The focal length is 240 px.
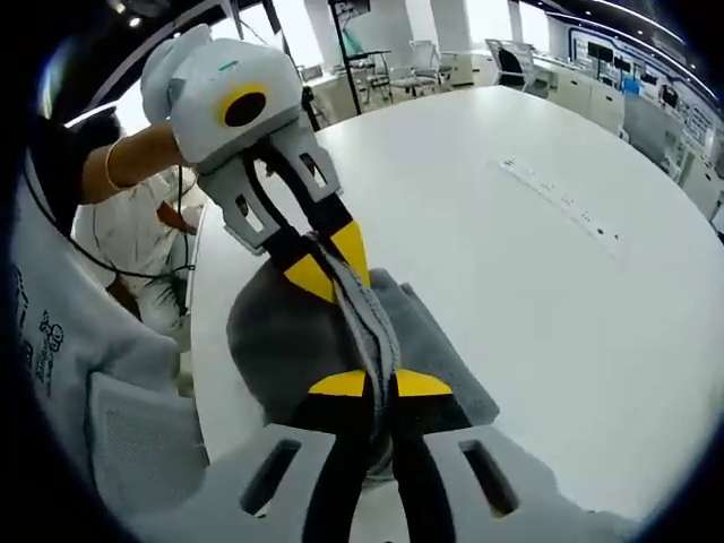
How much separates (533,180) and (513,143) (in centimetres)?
14.1

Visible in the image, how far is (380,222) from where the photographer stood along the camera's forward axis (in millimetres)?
314

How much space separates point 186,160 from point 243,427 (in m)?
0.250

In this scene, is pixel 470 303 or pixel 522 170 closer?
pixel 470 303

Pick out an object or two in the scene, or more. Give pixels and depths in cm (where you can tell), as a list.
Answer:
- counter (543, 260): 22.4 cm
- towel (283, 339)

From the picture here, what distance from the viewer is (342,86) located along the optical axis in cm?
179.6

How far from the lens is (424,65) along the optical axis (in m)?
2.226

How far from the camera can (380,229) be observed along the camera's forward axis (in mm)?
306

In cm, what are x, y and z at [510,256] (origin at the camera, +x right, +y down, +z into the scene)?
(15.3, -0.8, 23.9)

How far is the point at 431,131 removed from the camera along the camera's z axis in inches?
18.18

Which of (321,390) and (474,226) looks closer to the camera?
(321,390)

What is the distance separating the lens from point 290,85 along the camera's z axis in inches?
3.65

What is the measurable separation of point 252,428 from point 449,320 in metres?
0.231

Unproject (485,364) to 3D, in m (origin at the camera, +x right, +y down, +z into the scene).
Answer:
(0.097, 0.089, 0.180)

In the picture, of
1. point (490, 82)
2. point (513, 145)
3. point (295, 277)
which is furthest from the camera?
point (490, 82)

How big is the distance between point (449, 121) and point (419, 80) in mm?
2647

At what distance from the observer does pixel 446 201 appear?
0.312m

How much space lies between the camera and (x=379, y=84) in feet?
8.066
